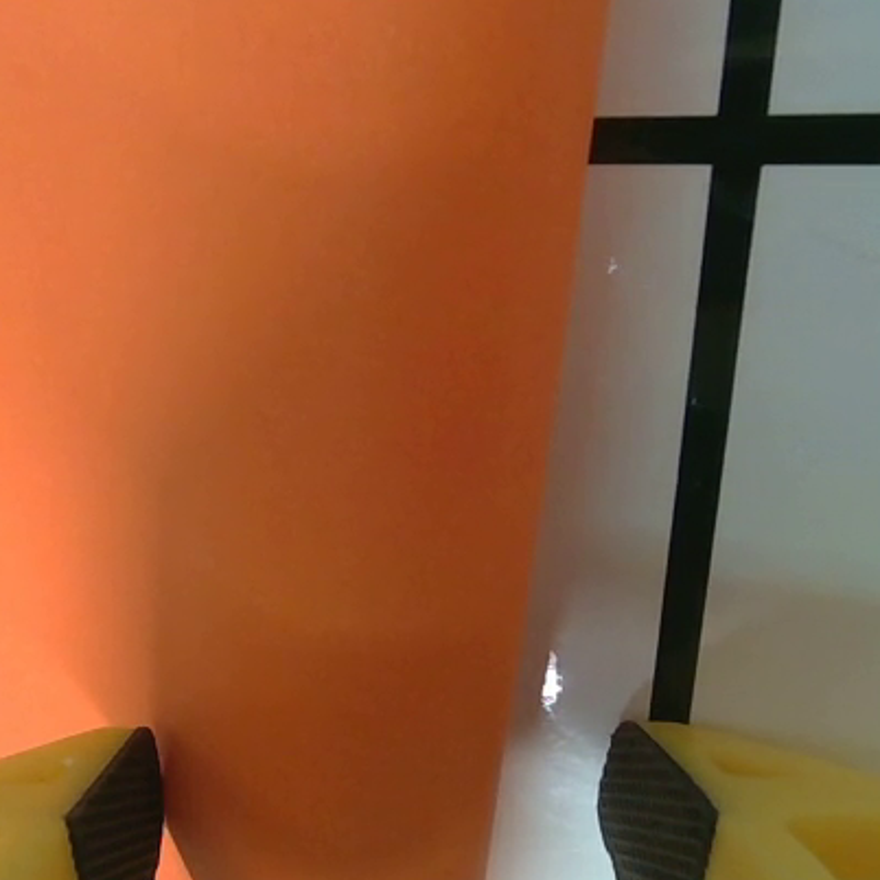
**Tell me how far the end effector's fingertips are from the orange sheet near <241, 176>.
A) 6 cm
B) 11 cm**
A

